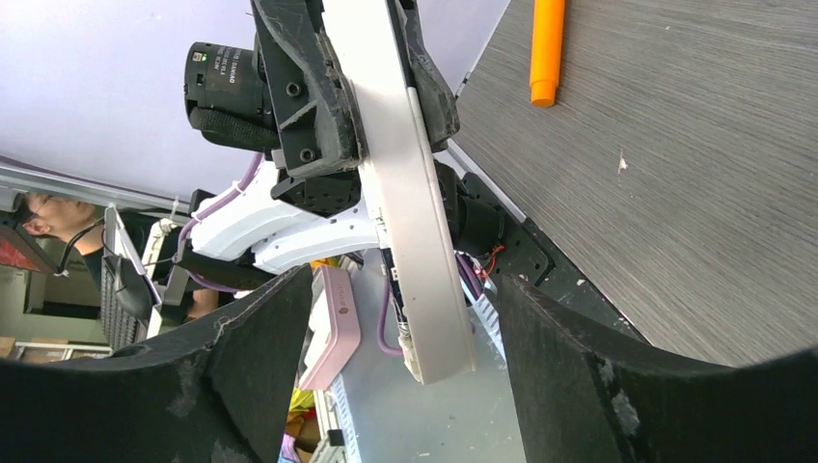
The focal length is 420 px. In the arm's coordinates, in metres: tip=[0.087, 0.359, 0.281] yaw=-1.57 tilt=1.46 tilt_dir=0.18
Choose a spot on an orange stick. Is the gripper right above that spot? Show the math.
Orange stick: pixel (540, 38)
Spot straight below the gripper: (402, 280)
Offset right in the image: about -0.067 m (measured parallel to the ground, though from here the point appears right of the landing spot)
Offset up in the image: about 0.358 m
Image right, in the arm's axes = (cos(yaw), sin(yaw)) = (cos(-1.57), sin(-1.57)) = (0.001, -1.000)
Image up, in the arm's axes = (-sin(yaw), cos(yaw)) = (1.000, 0.001)
Move = offset right * image right + offset up * image up = -0.067 * (0.001, -1.000) + 0.358 * (1.000, 0.001) = (0.358, 0.067) m
Goal = tip + move = (0.087, 0.359) + (0.358, 0.067) = (0.445, 0.426) m
Distance to move = sqrt(0.358^2 + 0.067^2) = 0.364 m
Lined up (within 0.02 m)? 0.364 >= 0.02, so no
